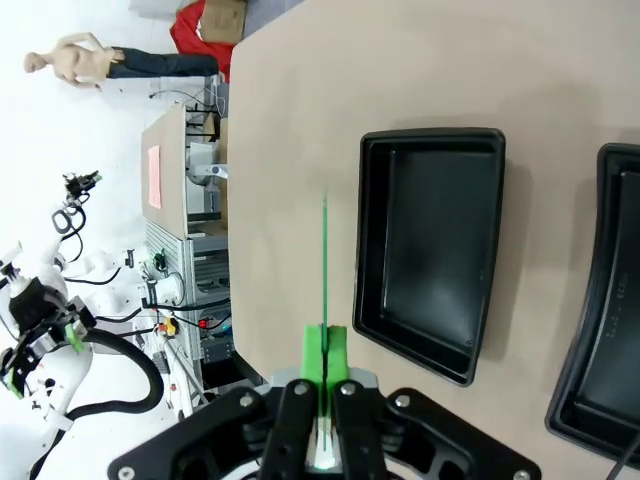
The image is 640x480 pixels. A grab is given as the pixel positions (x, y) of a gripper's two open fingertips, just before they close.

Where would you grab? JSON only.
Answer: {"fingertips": [[473, 251], [535, 221]]}

